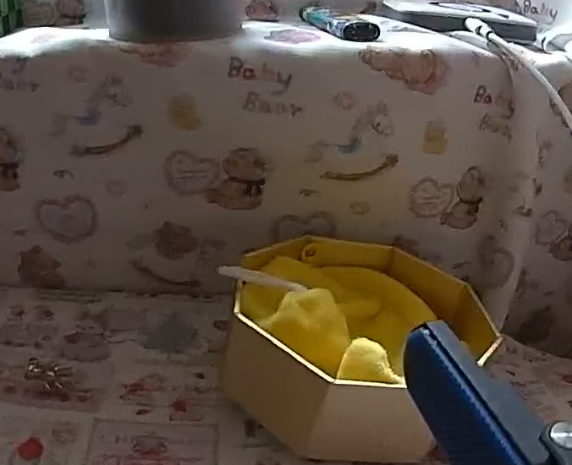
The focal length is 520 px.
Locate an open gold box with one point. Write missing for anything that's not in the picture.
(347, 365)
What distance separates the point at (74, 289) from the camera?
295 mm.
